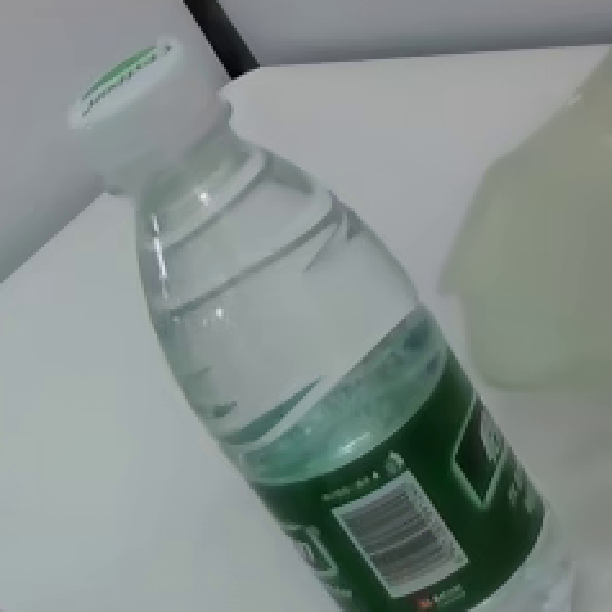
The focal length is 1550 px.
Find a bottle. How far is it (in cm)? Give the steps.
Pixel: (312, 363)
Endpoints: (215, 437), (418, 301)
Apparent span = √((418 - 215)² + (437 - 301)²) = 244 px
Actual span ≈ 5.6 cm
Distance from the camera = focal length × actual span / apparent span = 1550 × 5.6 / 244 = 35.6 cm
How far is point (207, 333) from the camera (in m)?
0.351
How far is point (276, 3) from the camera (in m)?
0.859
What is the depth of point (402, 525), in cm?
36.6
